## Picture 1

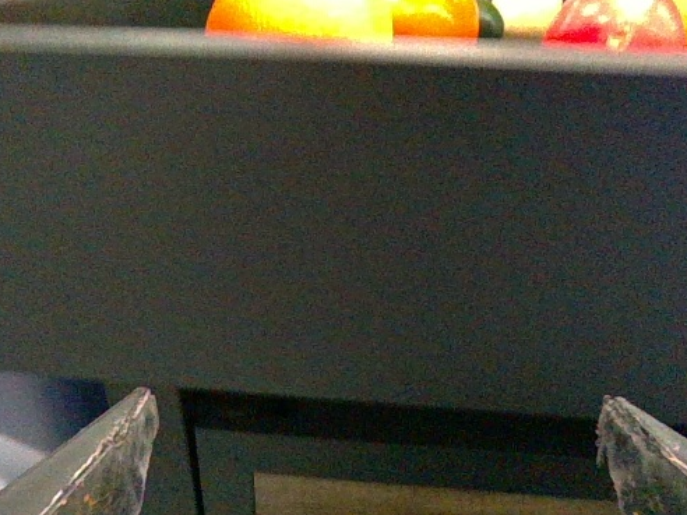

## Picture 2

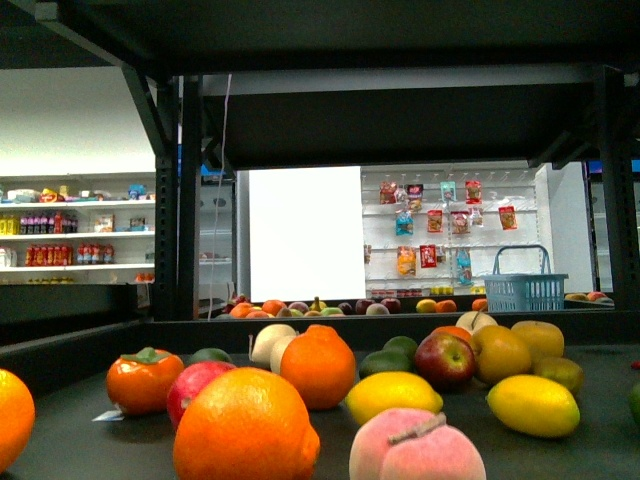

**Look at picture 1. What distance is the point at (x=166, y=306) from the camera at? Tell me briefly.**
About 165 millimetres.

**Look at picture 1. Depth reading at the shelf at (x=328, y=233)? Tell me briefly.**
About 151 millimetres from the camera.

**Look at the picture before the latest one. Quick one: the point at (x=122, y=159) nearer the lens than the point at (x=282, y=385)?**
yep

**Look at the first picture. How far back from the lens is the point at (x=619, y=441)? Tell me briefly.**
About 94 millimetres from the camera.

